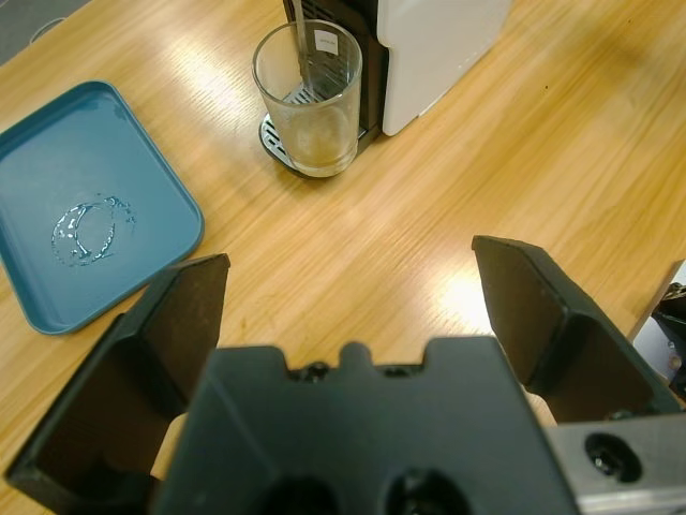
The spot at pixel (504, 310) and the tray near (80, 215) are 36.7 centimeters apart.
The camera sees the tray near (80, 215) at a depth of 29.7 centimeters.
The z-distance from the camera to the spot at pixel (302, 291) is 27.6 centimeters.
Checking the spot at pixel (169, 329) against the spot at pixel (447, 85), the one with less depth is the spot at pixel (169, 329).
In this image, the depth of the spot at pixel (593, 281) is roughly 27.6 centimeters.
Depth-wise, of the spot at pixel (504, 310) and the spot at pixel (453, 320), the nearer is the spot at pixel (504, 310).
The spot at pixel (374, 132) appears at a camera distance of 30.0 centimeters.
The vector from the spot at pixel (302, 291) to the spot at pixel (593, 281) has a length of 25.3 centimeters.
